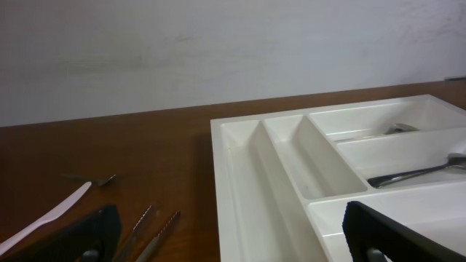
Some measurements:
<question>In a left-to-right mirrored copy of this picture, which half holds the spoon at 386,180: left or right?</question>
<answer>Left</answer>
<question>Is the spoon at 386,180 in the direction the gripper goes when it moves right in the camera image?</question>
<answer>Yes</answer>
<question>If the image centre were the origin and the x-axis pointed left, would the knife at 154,244's x value be positive or negative?</question>
<answer>Positive</answer>
